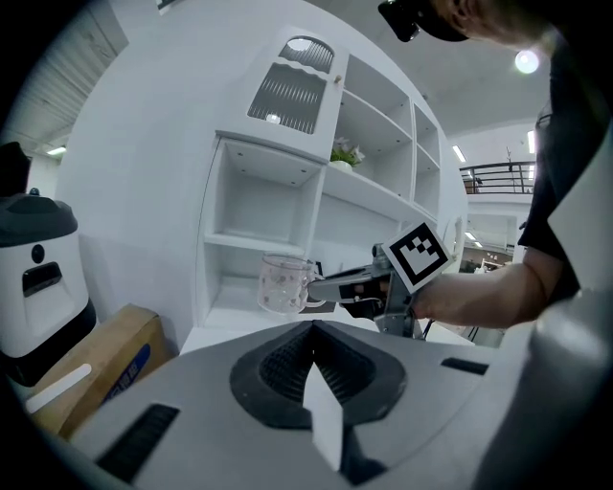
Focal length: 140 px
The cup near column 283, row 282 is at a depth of 20.5cm.
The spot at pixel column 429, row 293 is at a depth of 14.4cm.
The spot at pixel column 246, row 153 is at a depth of 32.7cm.
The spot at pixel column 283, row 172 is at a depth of 43.8cm.
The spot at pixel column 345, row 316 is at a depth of 55.6cm.
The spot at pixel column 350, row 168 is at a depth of 49.4cm.
